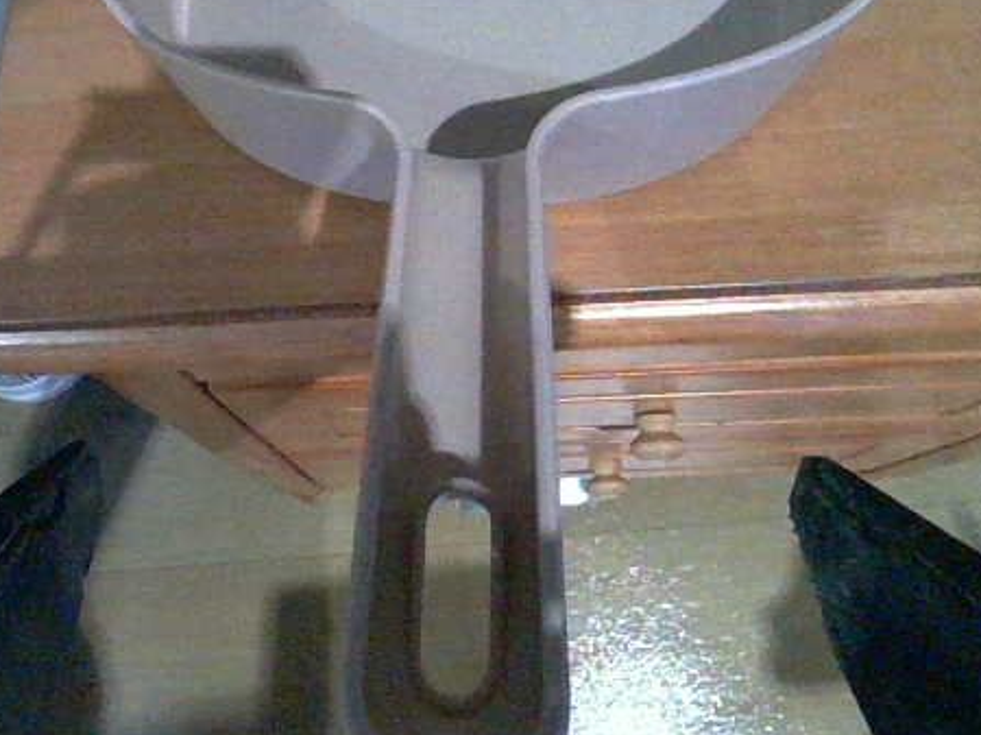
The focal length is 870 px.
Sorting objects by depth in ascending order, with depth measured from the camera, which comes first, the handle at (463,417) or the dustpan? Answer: the handle
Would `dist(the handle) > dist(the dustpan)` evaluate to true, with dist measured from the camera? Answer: no
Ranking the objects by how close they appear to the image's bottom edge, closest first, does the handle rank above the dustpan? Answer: yes
